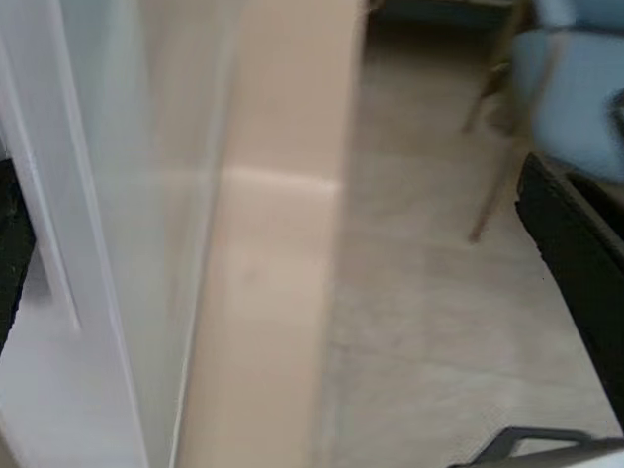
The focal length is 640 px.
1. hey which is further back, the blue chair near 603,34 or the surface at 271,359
the blue chair near 603,34
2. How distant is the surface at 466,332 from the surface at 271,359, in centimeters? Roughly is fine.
125 cm
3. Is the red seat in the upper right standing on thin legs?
The seat in the upper right does have thin legs, but it is blue, not red.
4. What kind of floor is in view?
The floor is made of light beige or greyish tiles.
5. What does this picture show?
It is a blurry indoor view of a tiled floor with part of a blue chair at the upper right, a beige vertical surface in the middle, a pale panel on the left, and dark gripper parts at the edges.
